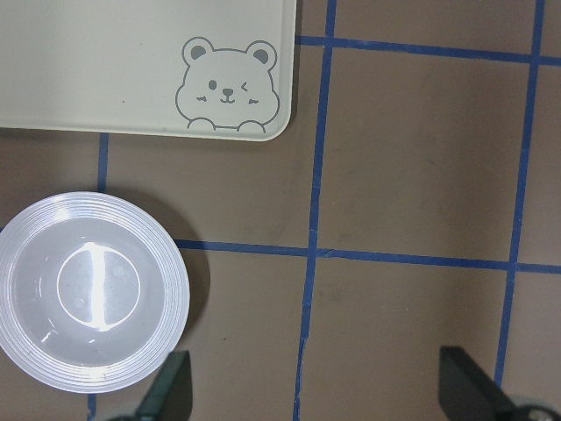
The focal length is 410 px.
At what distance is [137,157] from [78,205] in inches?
3.20

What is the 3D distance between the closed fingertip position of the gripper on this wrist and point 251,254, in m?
0.317

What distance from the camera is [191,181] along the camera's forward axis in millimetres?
464

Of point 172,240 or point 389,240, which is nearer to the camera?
point 172,240

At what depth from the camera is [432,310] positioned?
48.2cm

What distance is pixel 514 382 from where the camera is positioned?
49.1cm

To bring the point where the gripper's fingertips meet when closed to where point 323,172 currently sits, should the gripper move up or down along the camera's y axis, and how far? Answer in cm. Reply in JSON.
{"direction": "up", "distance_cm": 10.1}

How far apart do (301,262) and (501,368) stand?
0.907ft

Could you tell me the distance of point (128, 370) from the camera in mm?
460

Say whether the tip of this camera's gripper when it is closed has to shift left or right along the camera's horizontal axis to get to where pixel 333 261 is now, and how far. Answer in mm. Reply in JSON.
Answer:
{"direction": "right", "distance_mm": 45}

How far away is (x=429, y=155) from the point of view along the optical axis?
468 mm

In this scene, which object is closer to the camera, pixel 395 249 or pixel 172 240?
pixel 172 240

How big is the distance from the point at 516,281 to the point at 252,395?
0.344m

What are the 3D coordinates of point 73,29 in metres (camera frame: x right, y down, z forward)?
(-0.236, -0.198, 0.447)

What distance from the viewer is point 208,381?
0.483m

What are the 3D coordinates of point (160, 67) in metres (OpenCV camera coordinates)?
(-0.139, -0.156, 0.452)

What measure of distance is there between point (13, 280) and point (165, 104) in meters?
0.256

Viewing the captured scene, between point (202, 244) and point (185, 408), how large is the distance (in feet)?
1.116

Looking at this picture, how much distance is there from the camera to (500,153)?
469mm

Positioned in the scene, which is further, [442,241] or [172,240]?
[442,241]

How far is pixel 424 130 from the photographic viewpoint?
46.5cm

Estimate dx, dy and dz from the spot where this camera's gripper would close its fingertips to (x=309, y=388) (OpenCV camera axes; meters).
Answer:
(0.018, 0.157, 0.327)

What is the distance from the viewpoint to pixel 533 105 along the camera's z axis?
1.527 ft

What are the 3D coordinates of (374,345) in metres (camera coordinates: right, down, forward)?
(0.106, 0.164, 0.484)

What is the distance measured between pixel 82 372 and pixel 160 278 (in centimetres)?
14.0
